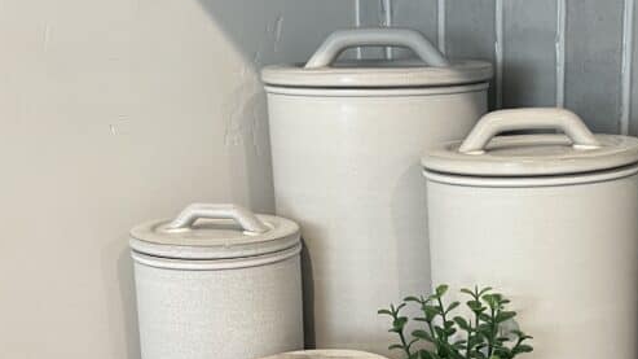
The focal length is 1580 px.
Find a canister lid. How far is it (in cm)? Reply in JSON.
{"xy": [378, 70], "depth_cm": 90.8}
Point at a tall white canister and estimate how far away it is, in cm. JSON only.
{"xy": [551, 265], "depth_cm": 84.3}
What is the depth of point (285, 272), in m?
0.901
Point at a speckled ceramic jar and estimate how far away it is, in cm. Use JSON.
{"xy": [210, 312], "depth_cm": 88.0}
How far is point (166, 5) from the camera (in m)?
0.945
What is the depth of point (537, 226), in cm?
83.6
